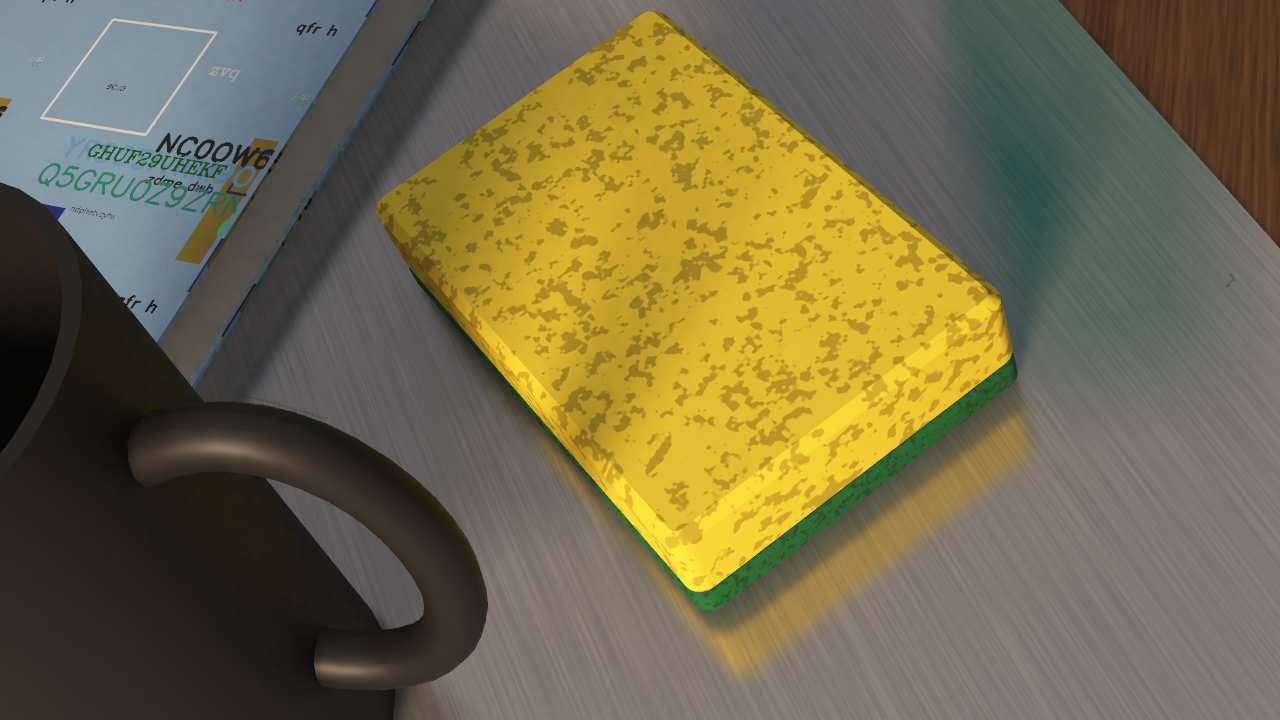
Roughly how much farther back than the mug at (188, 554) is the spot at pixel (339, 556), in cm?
approx. 8.7 cm
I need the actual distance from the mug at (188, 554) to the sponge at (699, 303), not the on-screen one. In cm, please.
approx. 10.8 cm
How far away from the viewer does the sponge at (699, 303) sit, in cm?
approx. 34.7 cm
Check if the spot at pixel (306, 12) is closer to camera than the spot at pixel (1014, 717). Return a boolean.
false
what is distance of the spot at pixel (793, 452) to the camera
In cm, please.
approx. 32.3 cm
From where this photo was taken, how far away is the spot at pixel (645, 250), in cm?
approx. 35.8 cm
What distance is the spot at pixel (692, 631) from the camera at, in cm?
approx. 33.7 cm
